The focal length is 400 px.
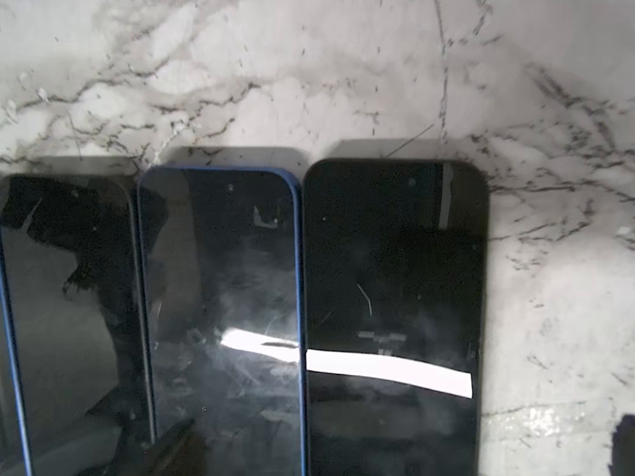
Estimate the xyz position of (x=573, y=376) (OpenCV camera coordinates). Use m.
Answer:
(0.099, 0.051, 0.142)

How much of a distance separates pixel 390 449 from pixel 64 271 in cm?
16.1

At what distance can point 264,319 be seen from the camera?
17.8 cm

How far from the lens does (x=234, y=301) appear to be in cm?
18.1

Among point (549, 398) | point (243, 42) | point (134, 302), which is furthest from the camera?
point (134, 302)

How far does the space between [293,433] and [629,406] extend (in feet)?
0.448

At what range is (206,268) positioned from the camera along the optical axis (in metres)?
0.182

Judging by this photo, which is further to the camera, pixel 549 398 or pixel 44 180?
pixel 44 180

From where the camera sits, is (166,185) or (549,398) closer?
(549,398)

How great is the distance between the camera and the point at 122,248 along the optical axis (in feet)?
0.639

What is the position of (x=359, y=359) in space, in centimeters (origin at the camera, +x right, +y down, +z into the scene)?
(1.8, 4.6, 16.6)

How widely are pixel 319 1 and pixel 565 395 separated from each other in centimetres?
17.3

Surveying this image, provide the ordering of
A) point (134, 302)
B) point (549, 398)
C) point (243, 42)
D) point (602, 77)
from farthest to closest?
1. point (134, 302)
2. point (243, 42)
3. point (549, 398)
4. point (602, 77)

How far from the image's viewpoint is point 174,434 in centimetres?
9.7

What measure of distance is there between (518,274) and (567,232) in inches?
0.93

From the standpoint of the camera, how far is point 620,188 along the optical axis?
4.89 inches

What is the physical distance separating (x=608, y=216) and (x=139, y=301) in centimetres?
19.5

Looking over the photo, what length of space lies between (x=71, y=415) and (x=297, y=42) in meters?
0.192

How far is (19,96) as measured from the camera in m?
0.212

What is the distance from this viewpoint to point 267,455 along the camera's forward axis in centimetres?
19.0

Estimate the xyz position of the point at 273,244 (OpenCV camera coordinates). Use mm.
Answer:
(-16, 2, 169)

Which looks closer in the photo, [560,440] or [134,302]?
[560,440]

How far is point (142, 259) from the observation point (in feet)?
0.632
